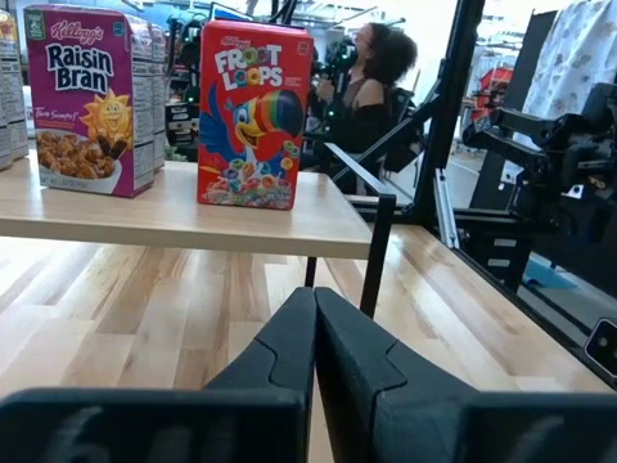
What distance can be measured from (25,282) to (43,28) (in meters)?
0.316

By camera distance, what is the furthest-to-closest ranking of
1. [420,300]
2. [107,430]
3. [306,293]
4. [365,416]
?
[420,300]
[306,293]
[365,416]
[107,430]

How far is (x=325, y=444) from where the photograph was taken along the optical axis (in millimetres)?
309

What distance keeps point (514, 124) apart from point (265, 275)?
0.601 meters

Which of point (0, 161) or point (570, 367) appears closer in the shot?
point (0, 161)

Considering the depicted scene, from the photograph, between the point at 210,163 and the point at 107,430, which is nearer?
the point at 107,430

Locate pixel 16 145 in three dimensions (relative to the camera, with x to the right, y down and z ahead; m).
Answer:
(-0.264, -0.077, 0.356)

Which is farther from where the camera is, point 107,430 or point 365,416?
point 365,416

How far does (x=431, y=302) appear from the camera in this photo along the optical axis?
531mm

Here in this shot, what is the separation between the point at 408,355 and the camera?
0.070 m

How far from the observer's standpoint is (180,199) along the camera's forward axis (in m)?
0.316

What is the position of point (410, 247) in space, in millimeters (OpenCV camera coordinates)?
(169, 27, 709)

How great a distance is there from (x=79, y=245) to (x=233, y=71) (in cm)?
40.9

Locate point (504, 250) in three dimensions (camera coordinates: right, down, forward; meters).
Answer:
(0.392, 0.038, 0.862)

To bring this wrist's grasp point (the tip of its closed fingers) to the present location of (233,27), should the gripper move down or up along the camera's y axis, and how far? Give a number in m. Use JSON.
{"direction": "up", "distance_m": 0.151}

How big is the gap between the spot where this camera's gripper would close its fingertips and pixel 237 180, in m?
0.208

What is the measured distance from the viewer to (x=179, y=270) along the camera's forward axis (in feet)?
1.728

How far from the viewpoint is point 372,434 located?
0.203ft

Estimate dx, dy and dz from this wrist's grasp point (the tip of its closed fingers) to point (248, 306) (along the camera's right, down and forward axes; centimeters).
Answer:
(-7.1, 6.5, 35.8)

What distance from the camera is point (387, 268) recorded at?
2.016 feet

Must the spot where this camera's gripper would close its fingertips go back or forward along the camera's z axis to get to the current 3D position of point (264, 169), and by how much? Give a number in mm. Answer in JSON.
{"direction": "forward", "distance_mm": 190}

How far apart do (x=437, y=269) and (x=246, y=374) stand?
0.614 m

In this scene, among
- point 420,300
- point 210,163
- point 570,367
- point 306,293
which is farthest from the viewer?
point 420,300

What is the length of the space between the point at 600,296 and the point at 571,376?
9.547 ft

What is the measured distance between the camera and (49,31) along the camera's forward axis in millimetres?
247

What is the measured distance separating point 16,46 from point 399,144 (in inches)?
24.50

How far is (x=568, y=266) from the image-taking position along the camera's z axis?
3023 mm
